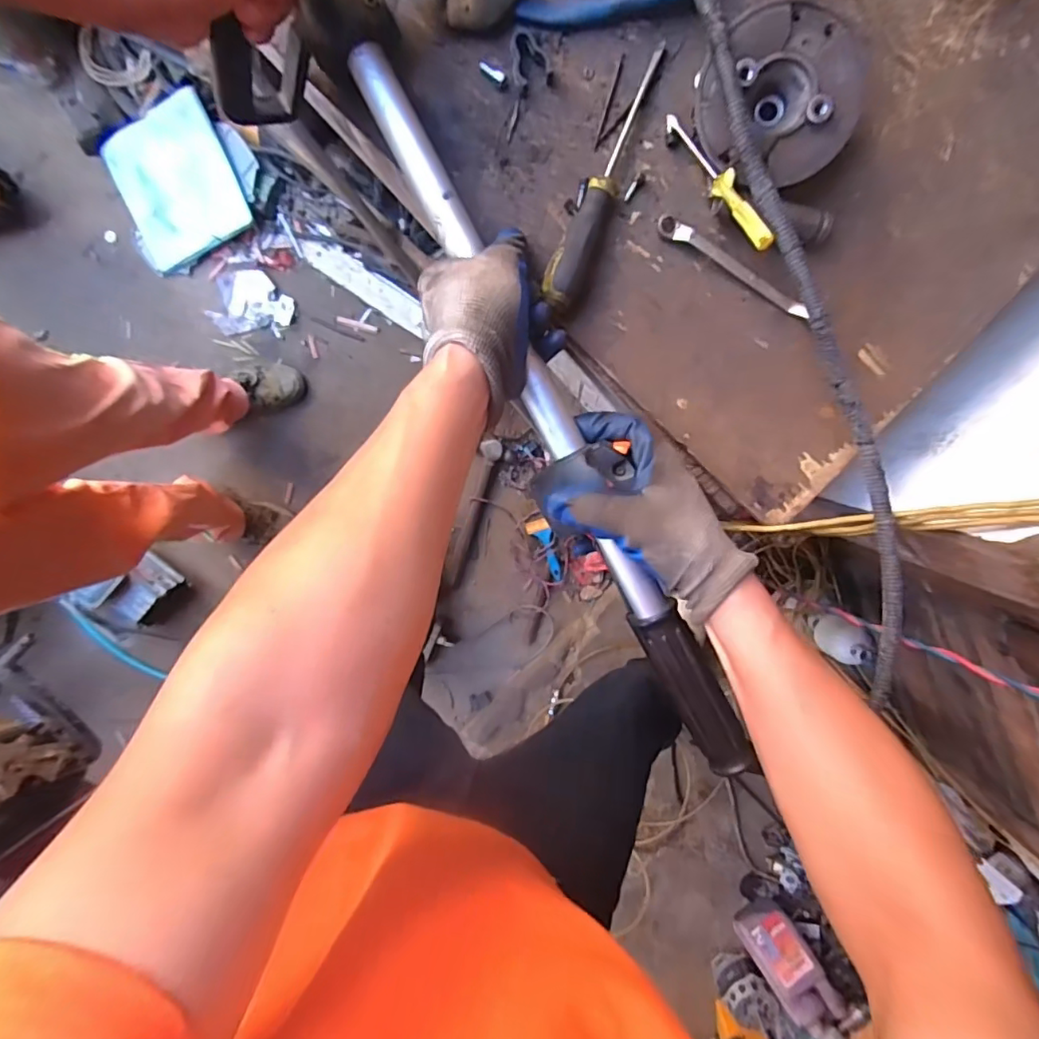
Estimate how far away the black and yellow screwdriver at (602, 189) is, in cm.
37.6
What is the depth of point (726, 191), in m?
0.36
